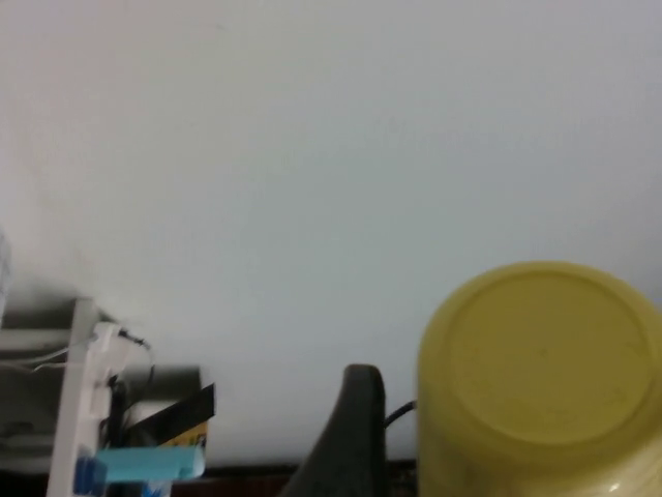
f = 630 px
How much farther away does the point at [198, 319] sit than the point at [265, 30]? 46.4 centimetres.
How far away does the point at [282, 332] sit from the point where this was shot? 106.8 centimetres.
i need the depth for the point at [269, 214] 80.7 centimetres.
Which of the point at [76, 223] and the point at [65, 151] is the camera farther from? The point at [76, 223].
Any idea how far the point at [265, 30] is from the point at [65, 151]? 34.2 centimetres.
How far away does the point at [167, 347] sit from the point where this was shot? 113.4 centimetres.
